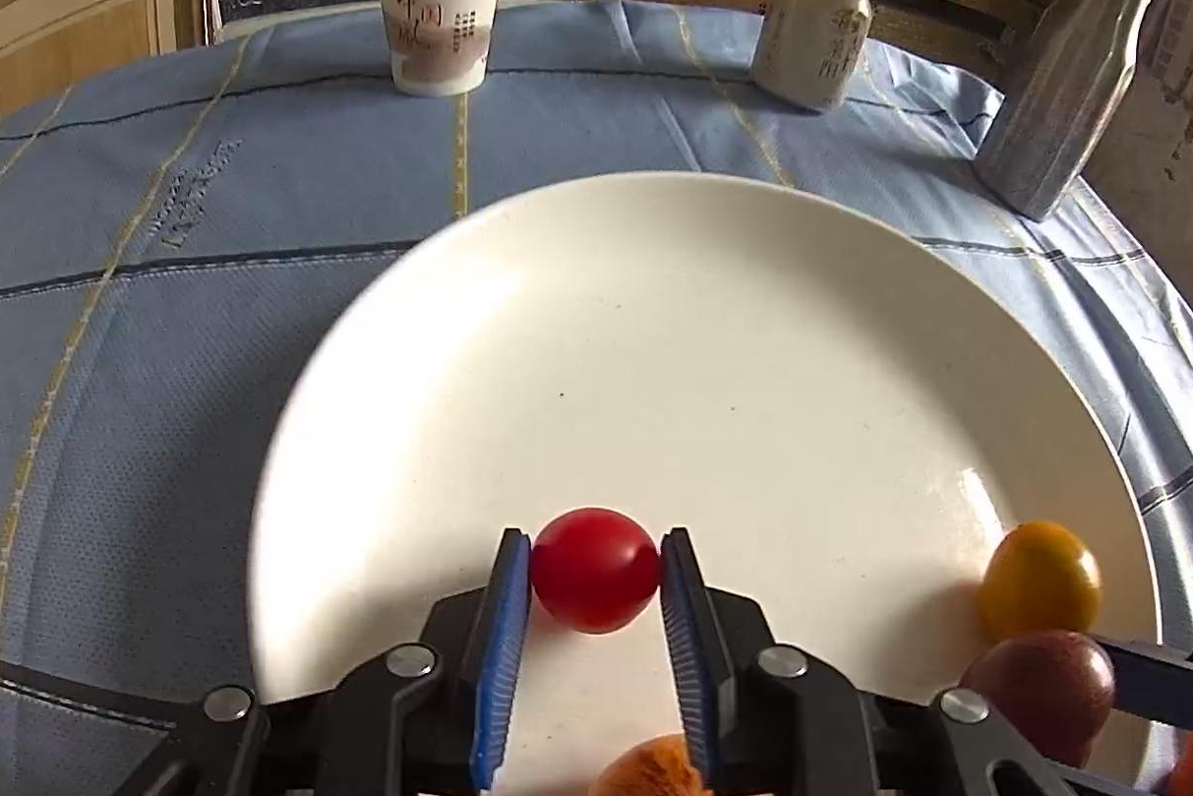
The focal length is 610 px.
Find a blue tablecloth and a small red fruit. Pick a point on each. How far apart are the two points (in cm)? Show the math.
Blue tablecloth: at (108, 303), depth ≈ 18.1 cm
Small red fruit: at (597, 569), depth ≈ 11.8 cm
Gap across the image ≈ 20.6 cm
Depth gap = 18.1 − 11.8 = 6.3 cm
Straight-line distance = √(gap across the image² + depth gap²) = √(20.6² + 6.3²) = 21.5 cm
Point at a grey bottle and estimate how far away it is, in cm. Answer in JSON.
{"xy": [1063, 80], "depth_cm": 24.9}
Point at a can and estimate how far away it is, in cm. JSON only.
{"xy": [813, 36], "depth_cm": 29.7}
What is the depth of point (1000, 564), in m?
0.134
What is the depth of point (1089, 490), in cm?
15.5
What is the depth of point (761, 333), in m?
0.200
